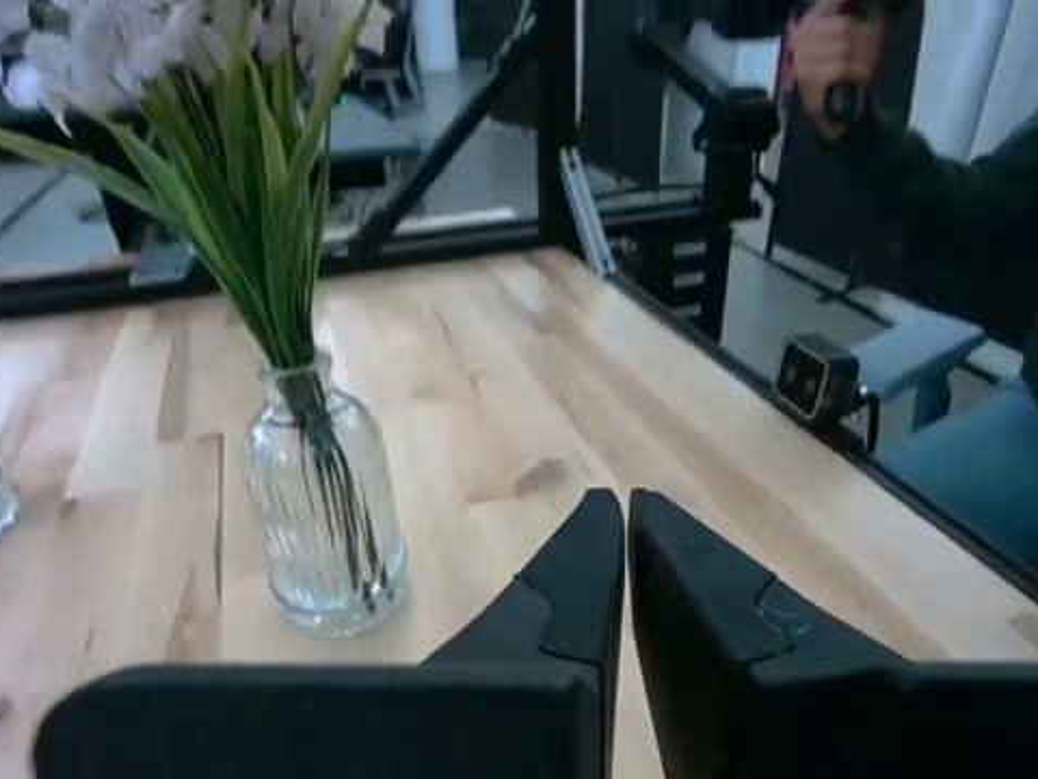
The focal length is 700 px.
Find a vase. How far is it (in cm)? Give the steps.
Pixel: (318, 477)
Edges: (257, 512), (390, 481)
Apparent size = √((390 - 257)² + (512 - 481)²) = 137 px
Actual size ≈ 5.7 cm
Distance = focal length × actual size / apparent size = 700 × 5.7 / 137 = 29.1 cm
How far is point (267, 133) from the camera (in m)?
0.23
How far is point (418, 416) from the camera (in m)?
0.49
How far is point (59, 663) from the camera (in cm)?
31.3
